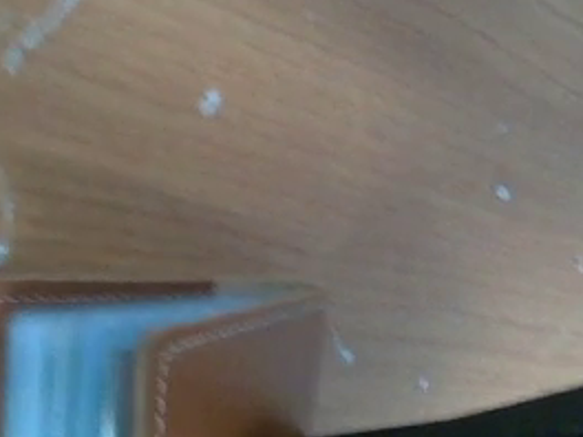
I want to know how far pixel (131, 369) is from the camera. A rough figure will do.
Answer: The depth is 6 in.
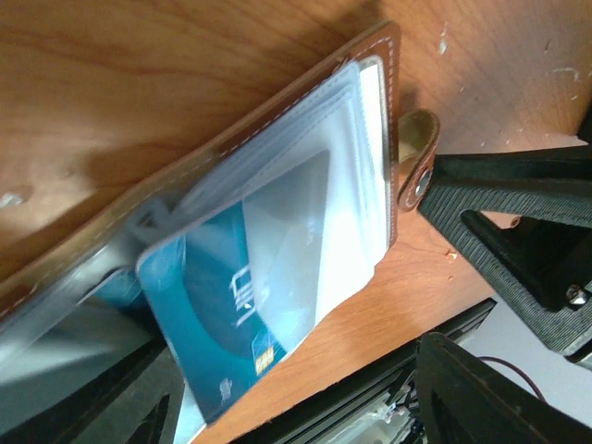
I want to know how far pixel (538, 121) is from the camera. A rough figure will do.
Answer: The depth is 10 in.
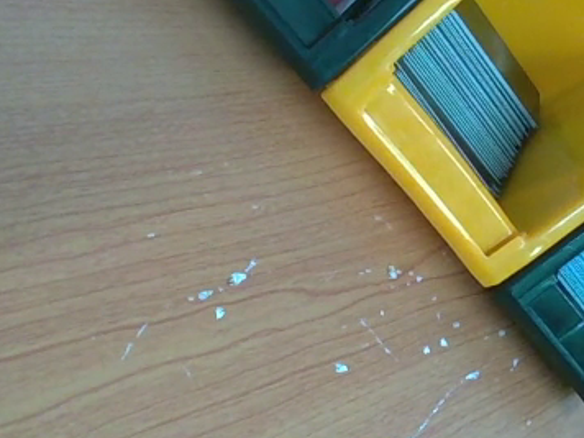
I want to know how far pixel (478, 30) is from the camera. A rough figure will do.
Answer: The depth is 15 in.
